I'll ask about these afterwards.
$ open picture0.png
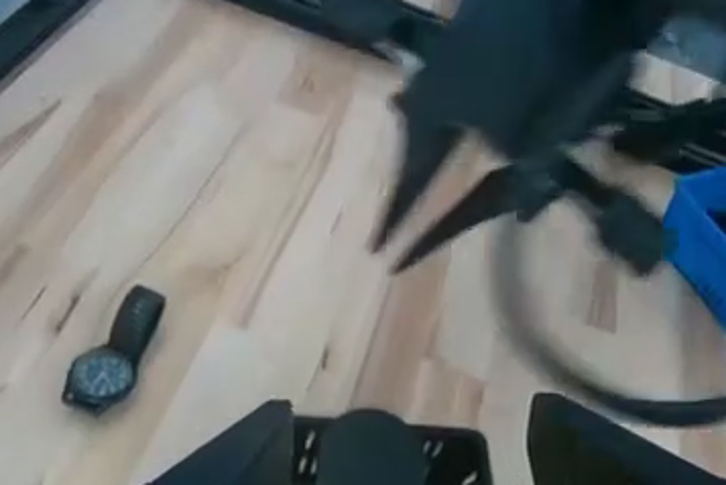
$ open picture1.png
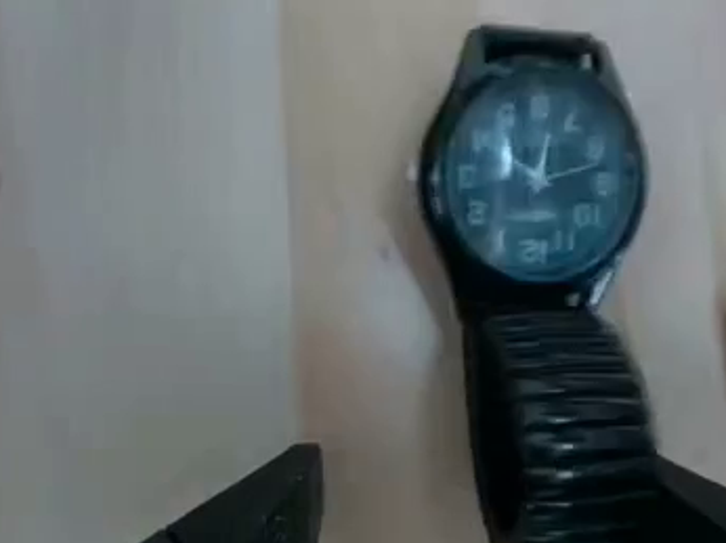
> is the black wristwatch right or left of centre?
right
